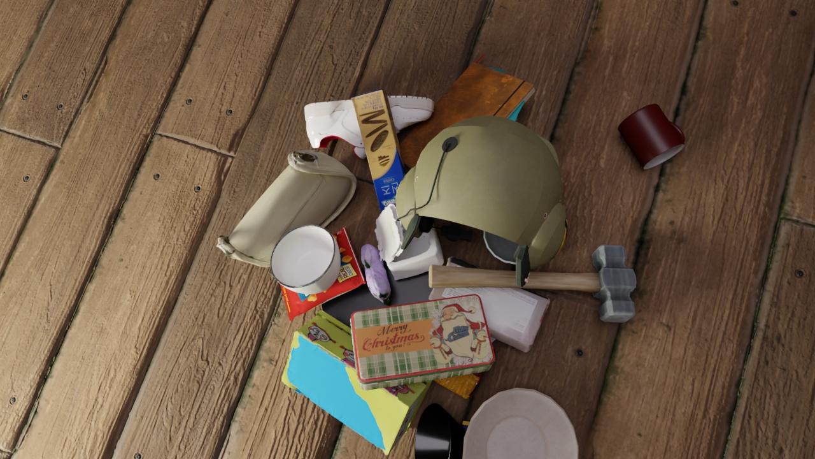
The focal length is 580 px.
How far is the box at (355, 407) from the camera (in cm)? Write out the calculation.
Edges: (292, 339), (411, 421)
Physical span across the view ≈ 23.2 cm
Span in pixels = √((411 - 292)² + (421 - 339)²) = 145 px
Distance from the camera = focal length × physical span / span in pixels = 580 × 23.2 / 145 = 92.8 cm
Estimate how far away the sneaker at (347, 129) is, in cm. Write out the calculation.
Edges: (304, 121), (434, 109)
Physical span across the view ≈ 23.7 cm
Span in pixels = √((434 - 304)² + (121 - 109)²) = 131 px
Distance from the camera = focal length × physical span / span in pixels = 580 × 23.7 / 131 = 104.9 cm
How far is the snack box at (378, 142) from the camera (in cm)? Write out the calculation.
Edges: (367, 93), (394, 202)
Physical span across the view ≈ 19.4 cm
Span in pixels = √((394 - 367)² + (202 - 93)²) = 112 px
Distance from the camera = focal length × physical span / span in pixels = 580 × 19.4 / 112 = 100.5 cm
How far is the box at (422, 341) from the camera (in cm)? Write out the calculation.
Edges: (353, 351), (489, 332)
Physical span across the view ≈ 20.5 cm
Span in pixels = √((489 - 353)² + (351 - 332)²) = 137 px
Distance from the camera = focal length × physical span / span in pixels = 580 × 20.5 / 137 = 86.8 cm
